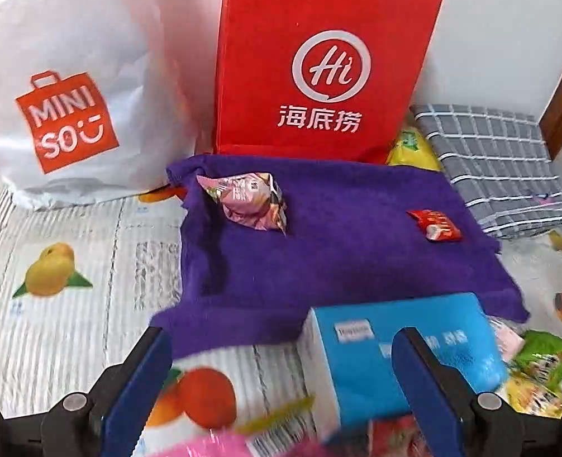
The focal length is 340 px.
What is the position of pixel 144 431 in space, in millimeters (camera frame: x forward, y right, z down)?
(198, -97, 143)

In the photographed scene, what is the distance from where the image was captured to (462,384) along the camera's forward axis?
7.5 centimetres

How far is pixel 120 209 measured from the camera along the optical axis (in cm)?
34.8

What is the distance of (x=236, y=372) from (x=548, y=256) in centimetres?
49.3

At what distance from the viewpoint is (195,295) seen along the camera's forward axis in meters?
0.25

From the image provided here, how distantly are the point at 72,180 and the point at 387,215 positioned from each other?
0.36m

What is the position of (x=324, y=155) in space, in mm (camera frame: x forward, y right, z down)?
(411, 53, -90)

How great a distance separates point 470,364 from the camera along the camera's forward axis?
0.696ft

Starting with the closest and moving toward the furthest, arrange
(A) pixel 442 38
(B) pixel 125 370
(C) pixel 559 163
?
(B) pixel 125 370, (A) pixel 442 38, (C) pixel 559 163

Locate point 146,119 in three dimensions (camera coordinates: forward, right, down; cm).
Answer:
(29.7, -12.7, -10.4)

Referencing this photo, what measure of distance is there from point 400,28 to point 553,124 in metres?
0.52

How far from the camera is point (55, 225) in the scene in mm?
316

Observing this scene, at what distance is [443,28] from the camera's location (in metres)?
0.41

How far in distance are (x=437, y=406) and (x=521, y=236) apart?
1.608 feet

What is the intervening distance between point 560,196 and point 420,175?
0.35 meters

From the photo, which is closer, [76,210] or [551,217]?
[76,210]

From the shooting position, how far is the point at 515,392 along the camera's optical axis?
0.22 meters

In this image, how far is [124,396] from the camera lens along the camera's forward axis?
0.07 meters

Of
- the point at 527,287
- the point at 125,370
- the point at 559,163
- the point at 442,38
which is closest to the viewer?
the point at 125,370

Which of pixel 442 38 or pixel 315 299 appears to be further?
pixel 442 38

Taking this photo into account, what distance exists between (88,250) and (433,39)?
20.87 inches

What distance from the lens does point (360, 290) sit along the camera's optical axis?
1.051 feet

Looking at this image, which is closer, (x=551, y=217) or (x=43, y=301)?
(x=43, y=301)
